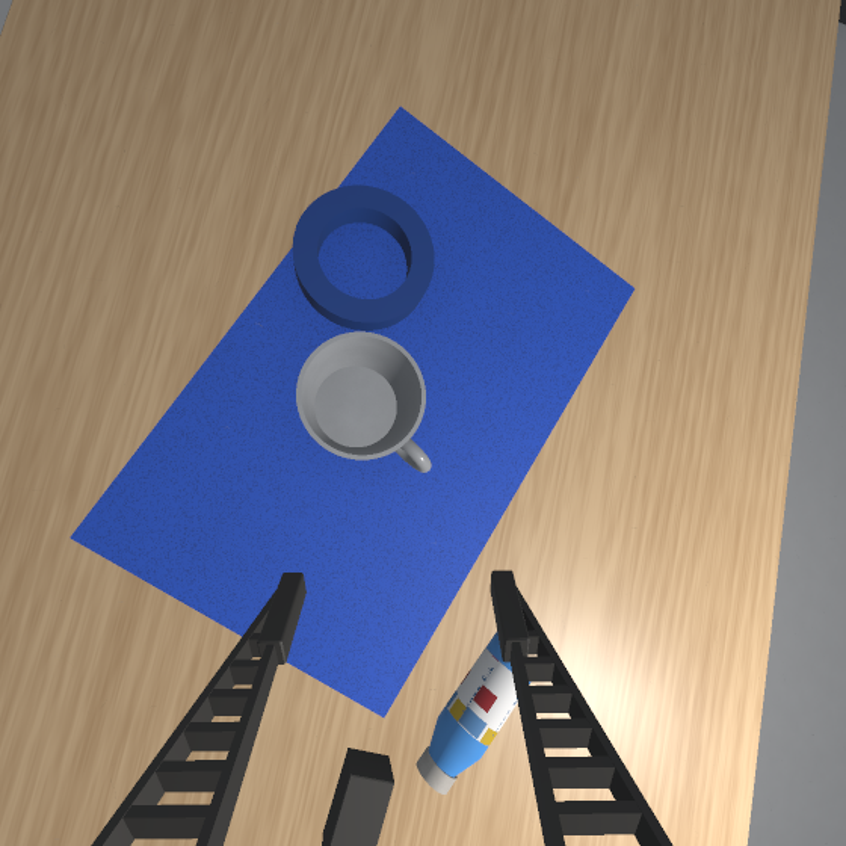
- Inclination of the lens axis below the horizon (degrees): 77
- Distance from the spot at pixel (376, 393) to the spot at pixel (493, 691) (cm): 24.9
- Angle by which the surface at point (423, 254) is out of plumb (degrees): 90
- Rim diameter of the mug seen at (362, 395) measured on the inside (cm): 8.2
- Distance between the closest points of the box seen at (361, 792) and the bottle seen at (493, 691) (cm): 1.9
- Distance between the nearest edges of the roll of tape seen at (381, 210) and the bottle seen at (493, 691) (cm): 26.9
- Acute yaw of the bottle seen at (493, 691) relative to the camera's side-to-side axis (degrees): 51
